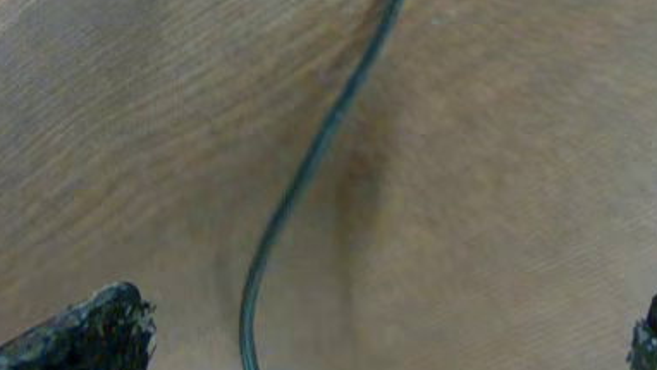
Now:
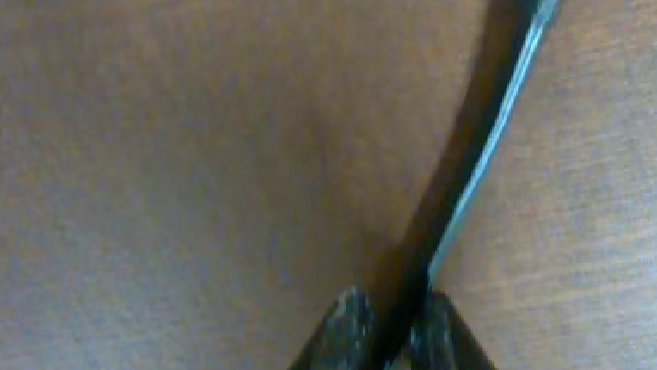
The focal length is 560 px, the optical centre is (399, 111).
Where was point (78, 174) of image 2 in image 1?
[252, 223]
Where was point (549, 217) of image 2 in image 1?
[482, 183]
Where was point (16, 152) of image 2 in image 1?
[219, 220]
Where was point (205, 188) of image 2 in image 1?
[315, 213]
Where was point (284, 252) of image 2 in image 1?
[360, 236]
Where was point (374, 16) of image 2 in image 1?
[376, 108]
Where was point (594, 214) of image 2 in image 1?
[502, 175]
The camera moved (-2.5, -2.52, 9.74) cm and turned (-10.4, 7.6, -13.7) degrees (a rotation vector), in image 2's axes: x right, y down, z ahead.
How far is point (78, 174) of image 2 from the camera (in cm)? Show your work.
In image 1: (252, 223)
Lens distortion: small
With the camera's turn undone = (252, 223) rotated by (10.4, -7.6, 13.7) degrees = (161, 75)
Disparity in y = 75 − 174 = -99 px
Pixels from centre = 75 − 111 = -36 px
Depth = (focal length × move down − pixels from centre × move ahead) ÷ disparity = (560 × (-2.52) − (-36) × 9.74) ÷ (-99) = (-1411.2 − (-350.64)) ÷ (-99) = -1060.56 ÷ (-99) = 10.7 cm
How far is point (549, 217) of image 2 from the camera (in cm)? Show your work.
In image 1: (482, 183)
Lens distortion: small
With the camera's turn undone = (482, 183) rotated by (10.4, -7.6, 13.7) degrees = (400, 90)
Disparity in x = 400 − 549 = -149 px
Pixels from centre = 400 − 399 = 1 px
Depth = (focal length × move right − pixels from centre × move ahead) ÷ disparity = (560 × (-2.5) − 1 × 9.74) ÷ (-149) = (-1400 − 9.74) ÷ (-149) = -1409.74 ÷ (-149) = 9.5 cm
